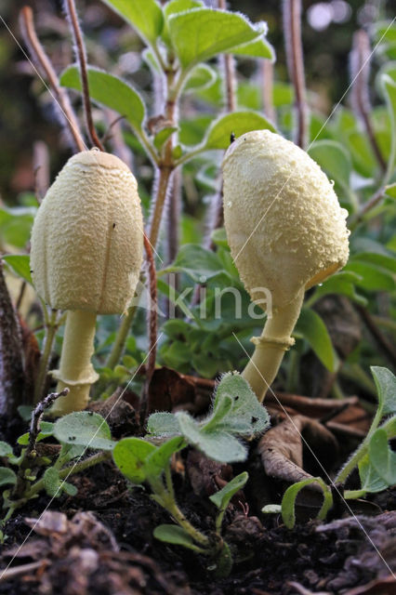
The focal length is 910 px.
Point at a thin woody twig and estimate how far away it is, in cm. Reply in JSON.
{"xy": [151, 322], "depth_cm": 26.1}
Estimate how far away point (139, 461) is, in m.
0.21
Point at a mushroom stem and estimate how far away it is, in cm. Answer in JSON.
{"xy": [272, 346], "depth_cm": 24.4}
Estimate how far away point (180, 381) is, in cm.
26.8
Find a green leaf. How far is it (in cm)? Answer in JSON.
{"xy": [209, 33], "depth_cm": 25.5}
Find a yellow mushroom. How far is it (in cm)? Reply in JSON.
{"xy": [280, 236], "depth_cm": 22.4}
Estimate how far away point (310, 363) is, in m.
0.32
